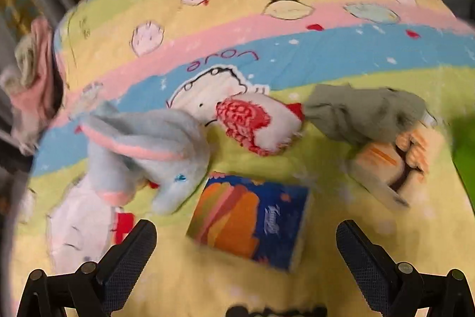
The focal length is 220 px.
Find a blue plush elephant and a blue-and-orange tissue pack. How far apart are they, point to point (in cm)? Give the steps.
Blue plush elephant: pixel (149, 153), depth ~ 11.0 cm
Blue-and-orange tissue pack: pixel (252, 221), depth ~ 12.6 cm
Gap across the image ~ 6.8 cm
Depth gap = 12.6 - 11.0 = 1.6 cm
Straight-line distance = sqrt(gap across the image**2 + depth gap**2) = sqrt(6.8**2 + 1.6**2) = 7.0 cm
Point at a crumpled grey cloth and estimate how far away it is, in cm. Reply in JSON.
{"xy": [362, 114], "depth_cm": 11.3}
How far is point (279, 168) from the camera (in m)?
0.172
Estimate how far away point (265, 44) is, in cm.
27.3
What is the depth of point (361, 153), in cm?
13.8
